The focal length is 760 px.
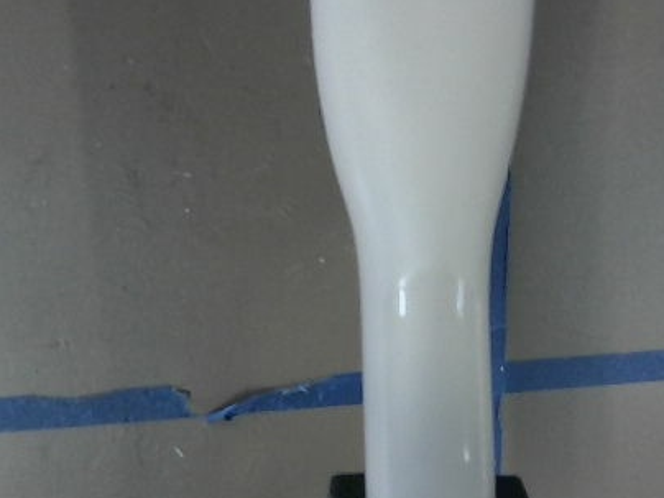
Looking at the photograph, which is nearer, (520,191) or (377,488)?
(377,488)

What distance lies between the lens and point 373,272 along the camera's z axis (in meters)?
0.137

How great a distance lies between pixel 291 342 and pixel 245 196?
4.2 centimetres

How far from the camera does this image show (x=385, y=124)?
13.1 centimetres

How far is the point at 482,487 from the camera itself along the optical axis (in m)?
0.136

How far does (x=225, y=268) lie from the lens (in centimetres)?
20.0

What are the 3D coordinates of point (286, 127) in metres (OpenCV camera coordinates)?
(-0.011, -0.031, 0.192)

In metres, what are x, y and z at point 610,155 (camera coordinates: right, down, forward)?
(0.075, -0.025, 0.201)

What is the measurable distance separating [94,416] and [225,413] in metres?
0.035

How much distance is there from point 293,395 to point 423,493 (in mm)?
83

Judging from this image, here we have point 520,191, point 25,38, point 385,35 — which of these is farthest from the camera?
point 520,191

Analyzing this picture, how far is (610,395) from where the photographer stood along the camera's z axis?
0.221 metres

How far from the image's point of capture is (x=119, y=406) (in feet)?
0.682

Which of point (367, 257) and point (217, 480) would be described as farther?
point (217, 480)

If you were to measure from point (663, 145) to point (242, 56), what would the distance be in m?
0.114

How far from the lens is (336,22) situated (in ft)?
0.429

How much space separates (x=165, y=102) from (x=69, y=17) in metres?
0.029

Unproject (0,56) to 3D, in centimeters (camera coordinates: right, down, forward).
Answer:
(-7.7, -4.5, 18.2)

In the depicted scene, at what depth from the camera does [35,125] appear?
0.612ft

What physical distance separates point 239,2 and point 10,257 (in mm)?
85

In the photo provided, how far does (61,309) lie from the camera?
7.84 inches

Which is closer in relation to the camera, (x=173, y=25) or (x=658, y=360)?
(x=173, y=25)

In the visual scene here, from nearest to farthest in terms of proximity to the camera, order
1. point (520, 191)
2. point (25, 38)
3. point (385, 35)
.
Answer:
point (385, 35) → point (25, 38) → point (520, 191)
